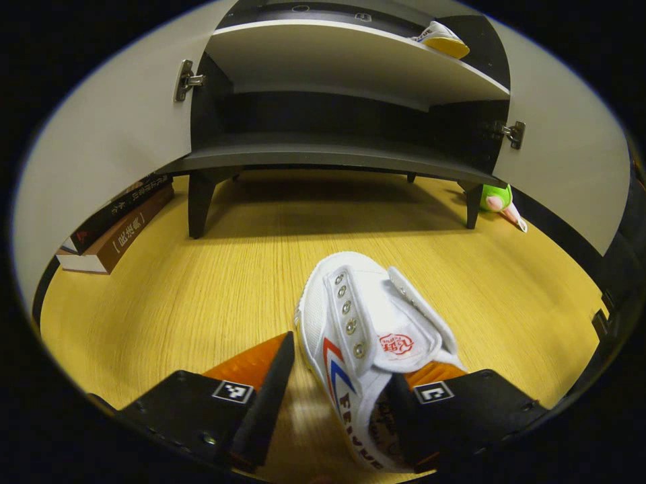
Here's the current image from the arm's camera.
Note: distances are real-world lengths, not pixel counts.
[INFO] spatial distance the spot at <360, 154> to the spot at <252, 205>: 223 mm.
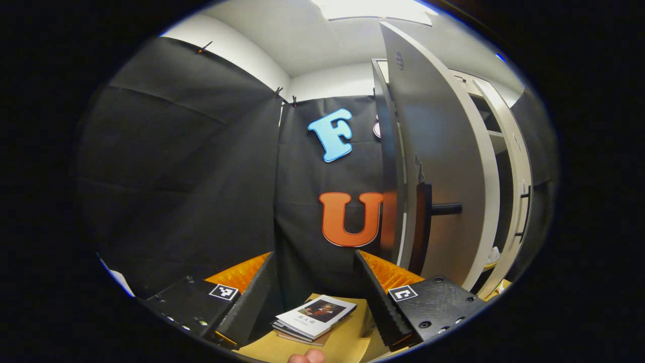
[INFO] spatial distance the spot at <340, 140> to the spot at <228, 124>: 592 mm.
